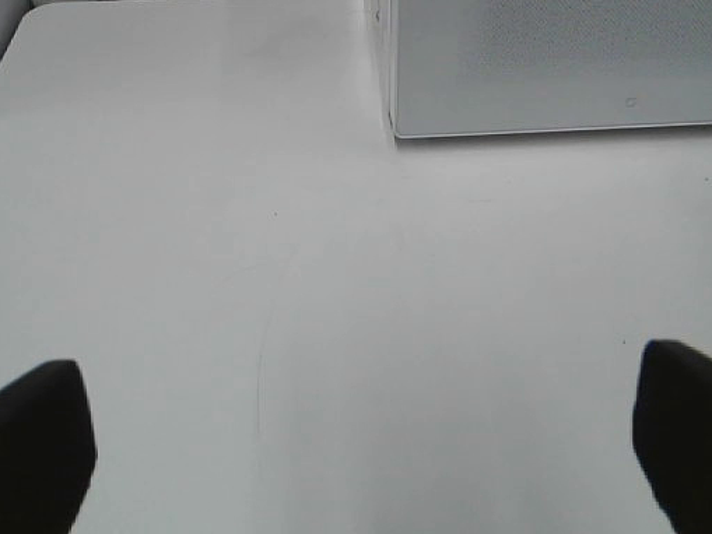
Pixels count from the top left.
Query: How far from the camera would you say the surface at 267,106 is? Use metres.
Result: 0.589 metres
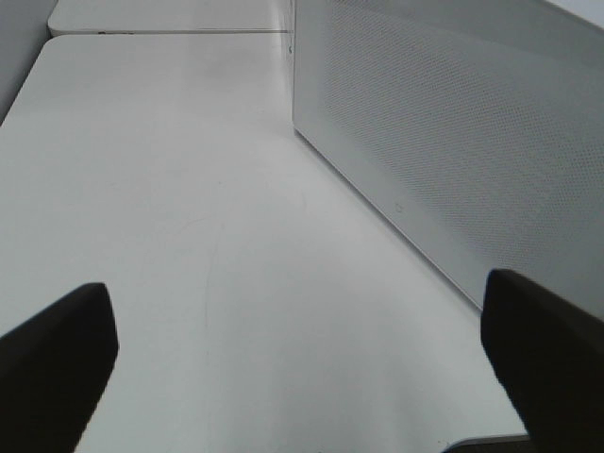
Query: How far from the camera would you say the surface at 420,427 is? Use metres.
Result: 0.342 metres
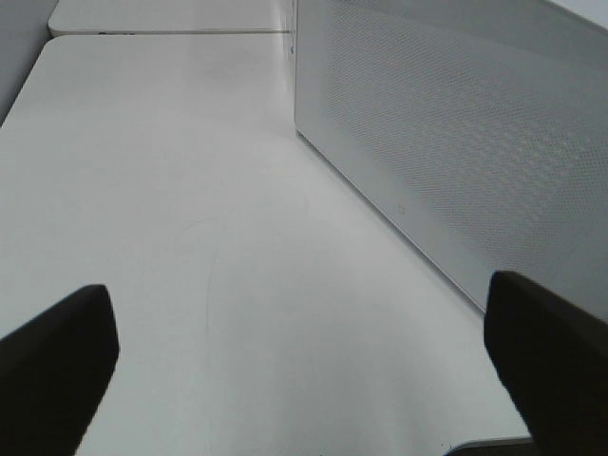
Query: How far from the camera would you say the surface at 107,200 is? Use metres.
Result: 0.481 metres
